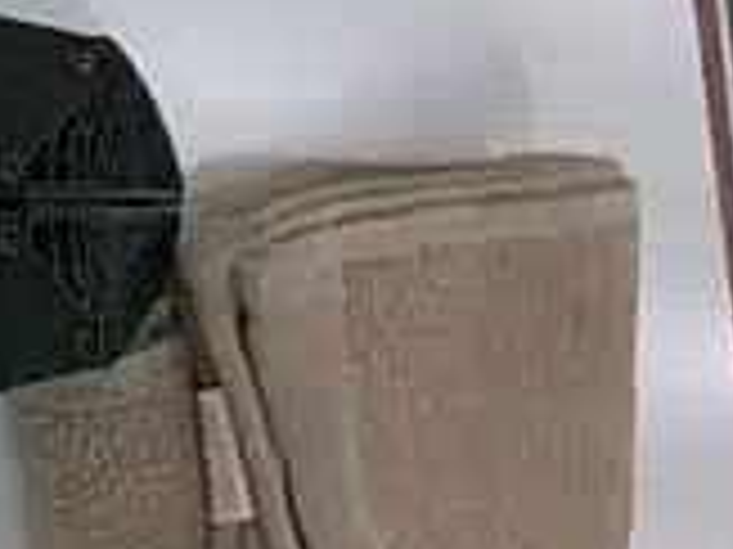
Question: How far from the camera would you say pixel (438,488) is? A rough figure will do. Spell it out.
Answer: Twelve inches

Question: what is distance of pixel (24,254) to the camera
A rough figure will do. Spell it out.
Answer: Seven inches

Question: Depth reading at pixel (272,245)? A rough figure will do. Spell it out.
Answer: Nine inches

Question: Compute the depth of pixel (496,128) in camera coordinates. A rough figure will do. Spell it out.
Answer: Fourteen inches

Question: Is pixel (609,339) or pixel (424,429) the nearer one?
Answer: Pixel (424,429)

